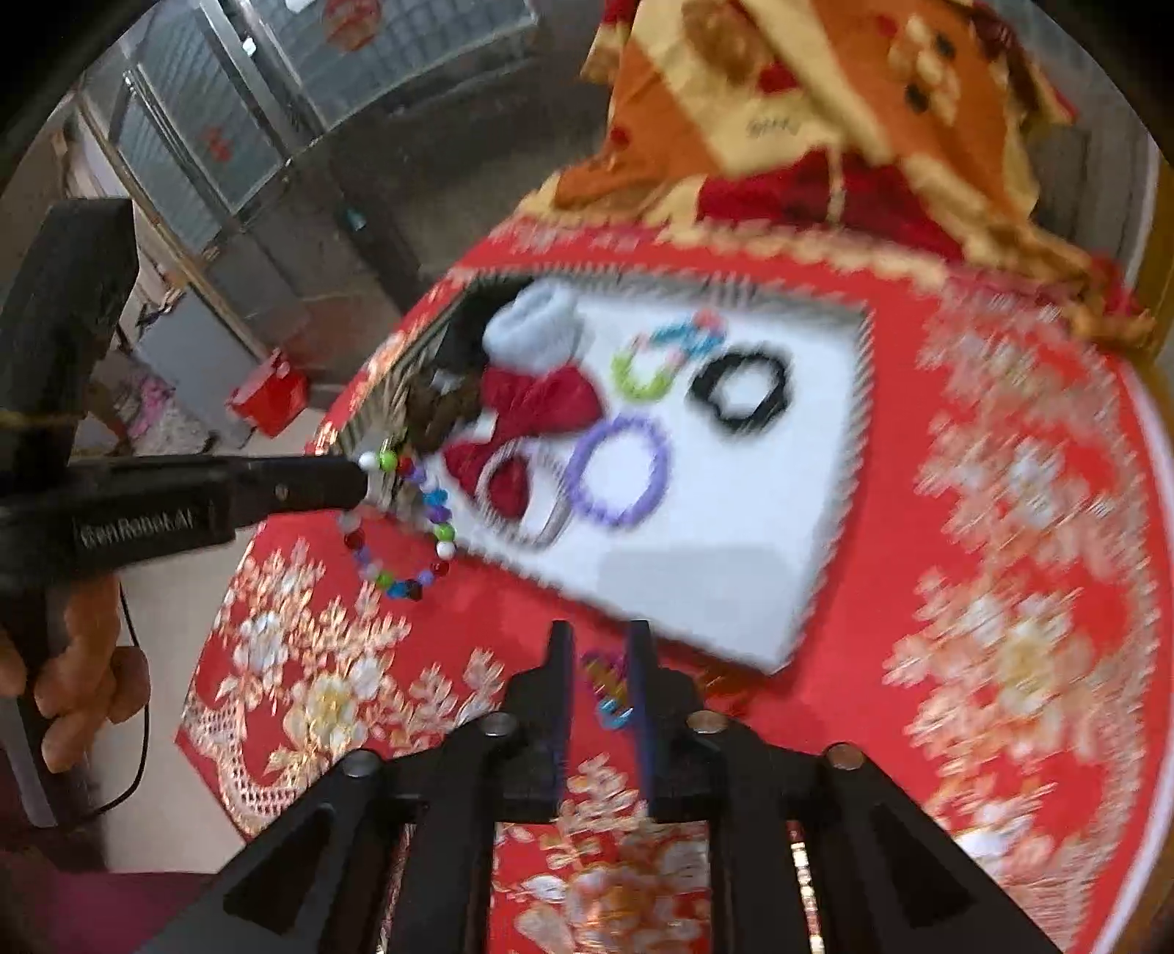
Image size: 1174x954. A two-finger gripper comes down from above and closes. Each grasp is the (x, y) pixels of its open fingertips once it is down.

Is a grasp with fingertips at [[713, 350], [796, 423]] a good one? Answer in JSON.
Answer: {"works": true}

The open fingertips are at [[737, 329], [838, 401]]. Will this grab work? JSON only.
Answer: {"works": false, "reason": "slips"}

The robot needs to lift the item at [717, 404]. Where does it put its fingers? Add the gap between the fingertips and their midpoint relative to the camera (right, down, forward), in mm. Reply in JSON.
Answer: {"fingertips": [[707, 353], [782, 434]], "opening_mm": 79, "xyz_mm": [90, -78, 253]}

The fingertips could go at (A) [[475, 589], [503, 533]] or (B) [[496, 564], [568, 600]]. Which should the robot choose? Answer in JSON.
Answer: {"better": "A", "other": "too_narrow"}

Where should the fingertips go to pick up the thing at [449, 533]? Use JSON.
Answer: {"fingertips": [[517, 603], [546, 560]]}

